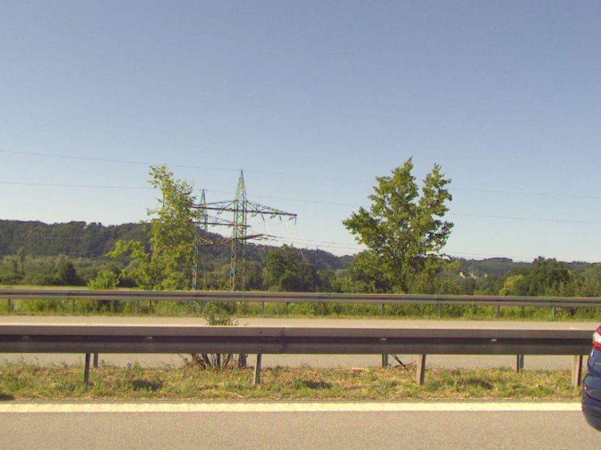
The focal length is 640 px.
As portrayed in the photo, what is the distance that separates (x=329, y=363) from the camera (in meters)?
9.34

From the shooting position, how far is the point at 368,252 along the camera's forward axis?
93.6 feet

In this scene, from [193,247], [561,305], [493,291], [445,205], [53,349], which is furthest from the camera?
[445,205]

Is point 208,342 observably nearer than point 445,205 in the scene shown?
Yes

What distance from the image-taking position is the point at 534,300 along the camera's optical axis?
2233cm

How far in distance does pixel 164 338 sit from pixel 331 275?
23339 mm

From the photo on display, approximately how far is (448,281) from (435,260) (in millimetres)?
1214

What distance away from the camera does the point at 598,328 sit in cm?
513

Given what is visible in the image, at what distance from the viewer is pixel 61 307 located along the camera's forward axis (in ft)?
62.4

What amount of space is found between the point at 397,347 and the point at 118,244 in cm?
1836

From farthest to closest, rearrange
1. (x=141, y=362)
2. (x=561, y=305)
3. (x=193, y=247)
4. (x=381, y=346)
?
(x=561, y=305) > (x=193, y=247) > (x=141, y=362) > (x=381, y=346)

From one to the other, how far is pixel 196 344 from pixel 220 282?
1671 cm

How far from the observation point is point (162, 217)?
24176 millimetres

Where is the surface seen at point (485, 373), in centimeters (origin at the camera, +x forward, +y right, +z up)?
(818, 229, -180)

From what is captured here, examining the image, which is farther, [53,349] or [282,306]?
[282,306]

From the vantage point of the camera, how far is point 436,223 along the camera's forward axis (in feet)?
95.6

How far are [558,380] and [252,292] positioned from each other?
13.3 m

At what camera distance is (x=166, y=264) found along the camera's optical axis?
2378 centimetres

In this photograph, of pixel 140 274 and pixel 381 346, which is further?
pixel 140 274

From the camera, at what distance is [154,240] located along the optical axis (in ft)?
82.4

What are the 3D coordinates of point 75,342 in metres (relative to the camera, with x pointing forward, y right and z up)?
(6.60, -2.43, -1.21)

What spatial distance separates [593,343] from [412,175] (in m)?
24.8

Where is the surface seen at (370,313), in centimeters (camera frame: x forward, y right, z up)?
(2073, 219, -275)
